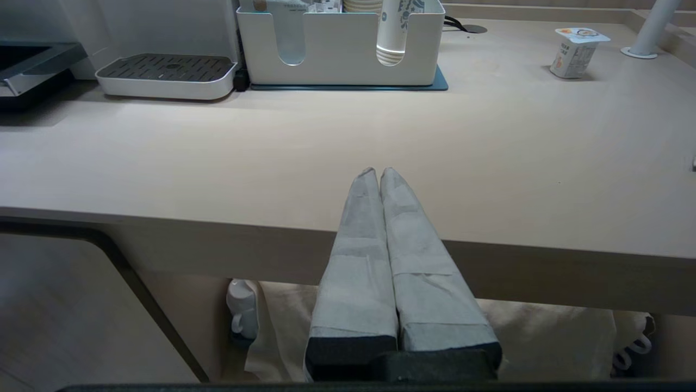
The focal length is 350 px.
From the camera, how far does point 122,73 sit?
50.7cm

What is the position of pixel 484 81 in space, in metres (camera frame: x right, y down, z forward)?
(0.214, -0.190, 0.559)

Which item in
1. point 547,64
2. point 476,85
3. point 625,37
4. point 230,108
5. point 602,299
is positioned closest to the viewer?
point 602,299

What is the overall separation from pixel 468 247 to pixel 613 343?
0.489m

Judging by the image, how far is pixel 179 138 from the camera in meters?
0.433

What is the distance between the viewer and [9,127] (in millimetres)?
451

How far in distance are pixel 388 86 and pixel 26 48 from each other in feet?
1.702

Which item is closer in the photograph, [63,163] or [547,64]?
[63,163]

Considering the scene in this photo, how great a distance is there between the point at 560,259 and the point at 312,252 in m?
0.228

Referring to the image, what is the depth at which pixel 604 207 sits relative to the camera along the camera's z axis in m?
0.345

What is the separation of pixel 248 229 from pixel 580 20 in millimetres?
887

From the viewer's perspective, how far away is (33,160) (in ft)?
1.304

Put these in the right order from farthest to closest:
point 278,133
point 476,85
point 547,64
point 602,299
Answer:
point 547,64 > point 476,85 > point 278,133 > point 602,299

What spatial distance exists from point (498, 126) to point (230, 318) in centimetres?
60.8

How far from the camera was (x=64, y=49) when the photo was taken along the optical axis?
1.594ft

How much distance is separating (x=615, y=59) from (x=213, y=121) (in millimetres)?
698

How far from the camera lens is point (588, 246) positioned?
30.8 cm

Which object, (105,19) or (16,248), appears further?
(105,19)

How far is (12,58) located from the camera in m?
0.480

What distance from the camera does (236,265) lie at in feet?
1.218

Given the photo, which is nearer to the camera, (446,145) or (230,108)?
(446,145)

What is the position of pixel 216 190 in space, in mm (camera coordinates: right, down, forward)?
(-136, -11, 360)

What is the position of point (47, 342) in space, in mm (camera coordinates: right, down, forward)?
(-484, 226, 556)
